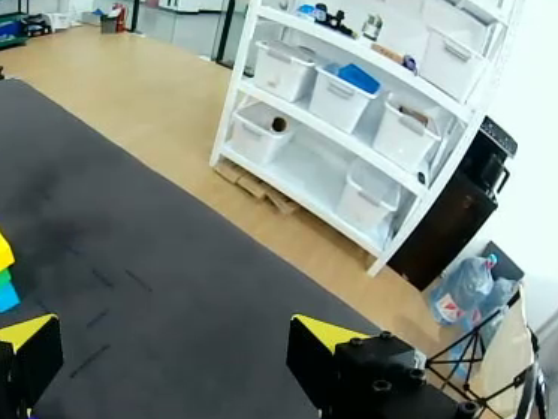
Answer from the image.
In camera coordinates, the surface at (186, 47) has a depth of 340 centimetres.
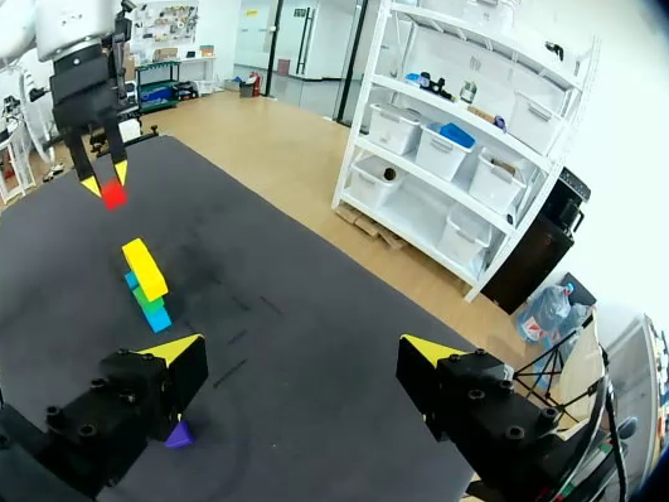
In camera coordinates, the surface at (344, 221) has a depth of 180 centimetres.
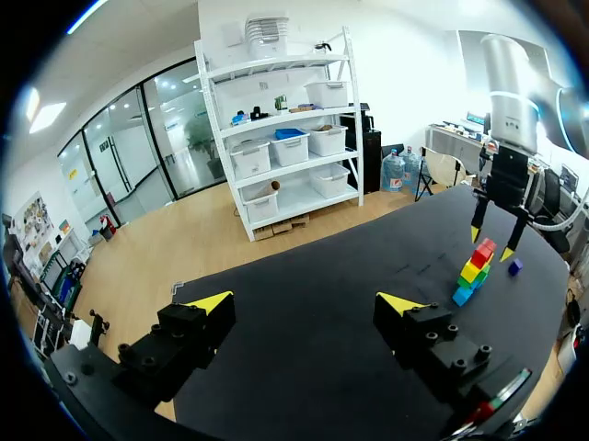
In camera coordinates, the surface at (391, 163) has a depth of 186 centimetres.
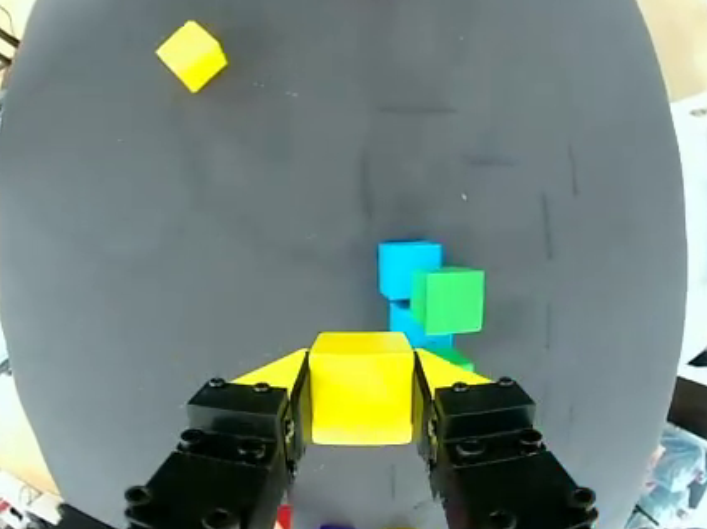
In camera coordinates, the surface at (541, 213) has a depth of 22 centimetres.
